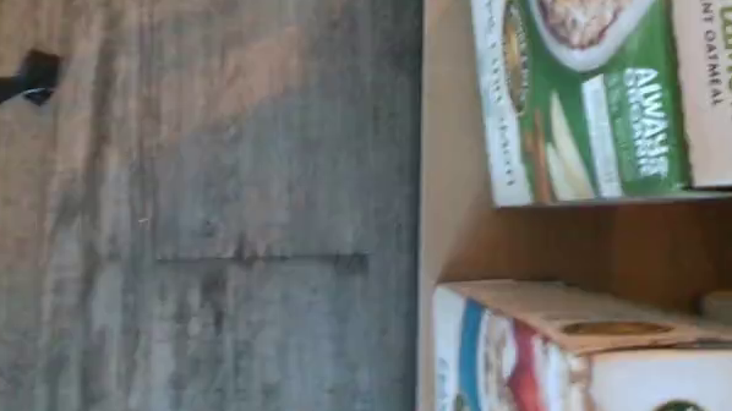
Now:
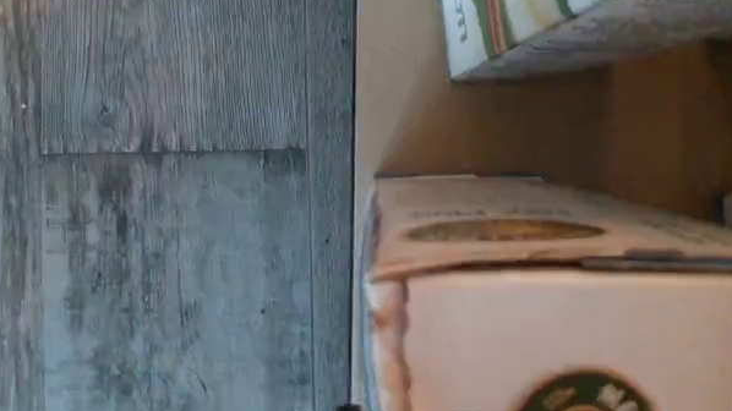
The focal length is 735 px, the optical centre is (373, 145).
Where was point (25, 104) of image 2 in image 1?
[143, 219]
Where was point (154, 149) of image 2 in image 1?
[246, 255]
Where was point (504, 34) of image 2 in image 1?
[550, 194]
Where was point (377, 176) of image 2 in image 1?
[439, 281]
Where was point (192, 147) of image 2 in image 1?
[277, 253]
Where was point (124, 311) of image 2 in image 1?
[217, 391]
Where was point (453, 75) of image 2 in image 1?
[497, 205]
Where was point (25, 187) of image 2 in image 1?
[141, 287]
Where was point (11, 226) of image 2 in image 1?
[128, 319]
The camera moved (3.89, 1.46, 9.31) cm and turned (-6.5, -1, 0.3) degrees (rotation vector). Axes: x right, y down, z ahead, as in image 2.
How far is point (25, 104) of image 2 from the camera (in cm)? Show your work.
Match in image 1: (143, 219)
Lens distortion: small
With the camera's turn undone = (143, 219) rotated by (6.5, 1, -0.3) degrees = (158, 136)
Disparity in x = 158 − 25 = 133 px
Pixels from centre = 158 − 373 = -215 px
Depth = (focal length × move right − pixels from centre × move ahead) / disparity = (735 × 3.89 − (-215) × 9.31) / 133 = (2859.15 − (-2001.65)) / 133 = 4860.8 / 133 = 36.5 cm
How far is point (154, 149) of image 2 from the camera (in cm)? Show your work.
Match in image 1: (246, 255)
Lens distortion: small
With the camera's turn undone = (246, 255) rotated by (6.5, 1, -0.3) degrees = (261, 171)
Disparity in x = 261 − 154 = 107 px
Pixels from centre = 261 − 373 = -112 px
Depth = (focal length × move right − pixels from centre × move ahead) / disparity = (735 × 3.89 − (-112) × 9.31) / 107 = (2859.15 − (-1042.72)) / 107 = 3901.87 / 107 = 36.5 cm
